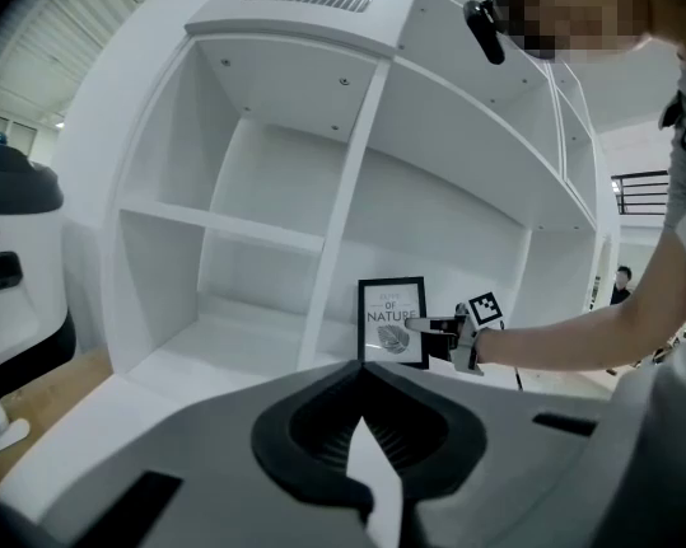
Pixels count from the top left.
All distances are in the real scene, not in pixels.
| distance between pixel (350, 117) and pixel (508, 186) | 0.38 m. |
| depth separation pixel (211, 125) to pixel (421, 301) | 0.18 m. |
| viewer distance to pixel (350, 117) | 0.28 m. |
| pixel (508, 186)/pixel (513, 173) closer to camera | Pixel (513, 173). |
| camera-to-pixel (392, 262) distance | 0.49 m. |
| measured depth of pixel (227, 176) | 0.37 m. |
